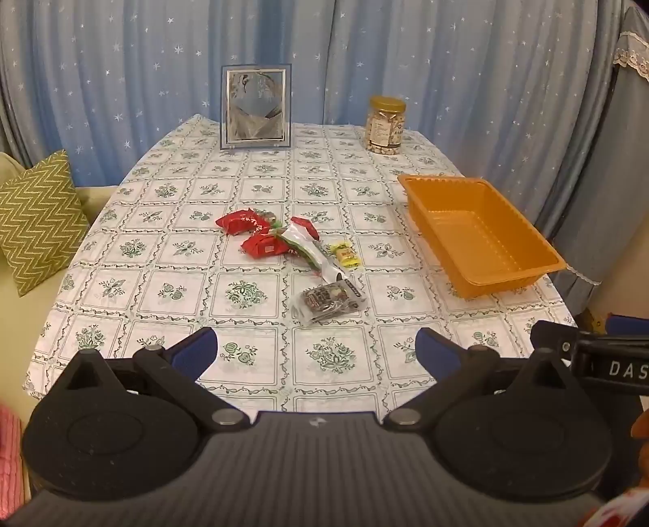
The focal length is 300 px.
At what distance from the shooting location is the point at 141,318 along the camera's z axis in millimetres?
335

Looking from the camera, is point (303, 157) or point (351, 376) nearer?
point (351, 376)

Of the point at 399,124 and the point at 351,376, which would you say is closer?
the point at 351,376

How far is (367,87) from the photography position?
91.3cm

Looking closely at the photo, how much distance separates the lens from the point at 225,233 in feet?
1.538

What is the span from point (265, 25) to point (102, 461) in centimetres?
105.1

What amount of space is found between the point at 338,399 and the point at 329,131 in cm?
77.4

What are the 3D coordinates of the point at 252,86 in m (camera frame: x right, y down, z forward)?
(-0.154, -0.415, 0.645)

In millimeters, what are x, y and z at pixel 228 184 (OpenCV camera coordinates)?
(-176, -144, 579)

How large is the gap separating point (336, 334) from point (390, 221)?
255 mm

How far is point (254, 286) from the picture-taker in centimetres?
39.1

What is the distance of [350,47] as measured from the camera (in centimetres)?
78.8

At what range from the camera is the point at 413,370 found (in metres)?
0.310

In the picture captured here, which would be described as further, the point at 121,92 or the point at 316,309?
the point at 121,92

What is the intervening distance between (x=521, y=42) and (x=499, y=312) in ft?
3.506

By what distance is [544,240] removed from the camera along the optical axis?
0.402 metres

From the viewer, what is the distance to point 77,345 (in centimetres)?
28.7

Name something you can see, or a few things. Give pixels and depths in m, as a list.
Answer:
- snacks [265,246]: 0.423 m
